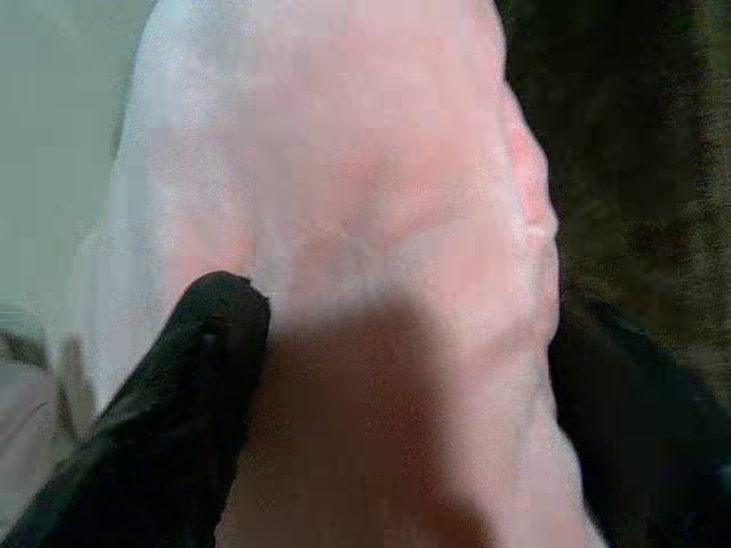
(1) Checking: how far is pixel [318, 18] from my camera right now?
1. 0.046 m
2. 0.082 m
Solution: 2
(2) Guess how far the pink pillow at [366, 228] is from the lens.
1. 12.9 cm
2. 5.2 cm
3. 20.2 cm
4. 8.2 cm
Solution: 4
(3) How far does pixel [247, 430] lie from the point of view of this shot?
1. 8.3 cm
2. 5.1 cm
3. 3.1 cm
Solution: 1
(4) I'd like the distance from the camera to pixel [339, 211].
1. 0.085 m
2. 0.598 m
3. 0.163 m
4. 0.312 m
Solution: 1
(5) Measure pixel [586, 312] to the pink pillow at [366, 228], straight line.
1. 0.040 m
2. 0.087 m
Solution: 1
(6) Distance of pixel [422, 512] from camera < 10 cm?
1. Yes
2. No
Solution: 1
